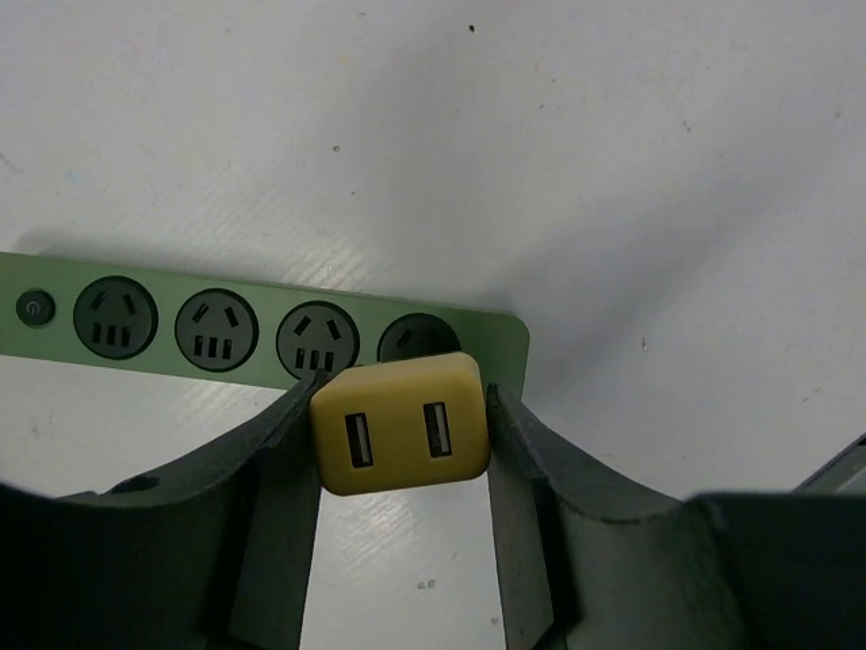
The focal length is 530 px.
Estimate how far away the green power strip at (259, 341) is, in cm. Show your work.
Physical size ≈ 4.4 cm
Endpoints: (254, 385), (266, 284)
Size in the image = √((266 - 254)² + (385 - 284)²) = 102 px
Distance from the camera = focal length · physical size / size in the image = 530 · 4.4 / 102 = 22.9 cm
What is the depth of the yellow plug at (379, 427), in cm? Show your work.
Physical size ≈ 3.8 cm
Endpoints: (314, 437), (484, 412)
Size in the image = √((484 - 314)² + (437 - 412)²) = 172 px
Distance from the camera = focal length · physical size / size in the image = 530 · 3.8 / 172 = 11.7 cm
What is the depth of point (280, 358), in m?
0.23
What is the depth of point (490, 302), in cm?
25.8
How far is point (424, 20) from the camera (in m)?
0.25
